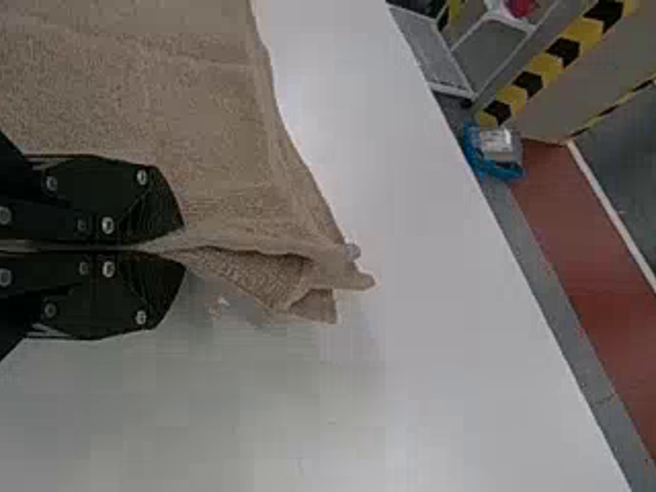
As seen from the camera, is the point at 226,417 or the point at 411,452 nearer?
the point at 226,417

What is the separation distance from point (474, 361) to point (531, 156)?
93.32 inches

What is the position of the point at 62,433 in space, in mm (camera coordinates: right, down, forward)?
(-110, 78, 184)

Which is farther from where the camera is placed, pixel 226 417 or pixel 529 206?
pixel 529 206

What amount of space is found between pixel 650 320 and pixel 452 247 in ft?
7.720

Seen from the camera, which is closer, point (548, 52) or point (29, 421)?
point (29, 421)

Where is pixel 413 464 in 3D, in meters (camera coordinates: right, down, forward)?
(0.049, 0.125, 0.253)

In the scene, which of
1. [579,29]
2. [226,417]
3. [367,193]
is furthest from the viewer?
[579,29]

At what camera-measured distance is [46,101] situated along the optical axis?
24.1 centimetres

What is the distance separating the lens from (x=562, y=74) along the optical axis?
6.538ft

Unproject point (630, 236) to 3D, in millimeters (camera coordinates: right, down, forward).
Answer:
(1735, -53, 2512)

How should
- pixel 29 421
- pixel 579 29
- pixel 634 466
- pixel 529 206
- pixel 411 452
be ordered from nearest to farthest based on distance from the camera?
pixel 29 421 < pixel 411 452 < pixel 634 466 < pixel 579 29 < pixel 529 206

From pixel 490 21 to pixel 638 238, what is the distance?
152.7 centimetres

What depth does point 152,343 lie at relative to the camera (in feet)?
0.714

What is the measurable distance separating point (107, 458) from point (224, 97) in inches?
8.32

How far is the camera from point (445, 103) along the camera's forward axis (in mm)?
2163

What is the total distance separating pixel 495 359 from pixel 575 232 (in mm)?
2192

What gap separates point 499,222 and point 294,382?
1842mm

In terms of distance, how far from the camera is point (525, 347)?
0.347m

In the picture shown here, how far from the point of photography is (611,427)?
1616mm

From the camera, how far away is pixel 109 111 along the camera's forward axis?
0.828ft

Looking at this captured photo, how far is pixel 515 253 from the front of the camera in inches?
73.16

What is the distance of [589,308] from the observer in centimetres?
192.4
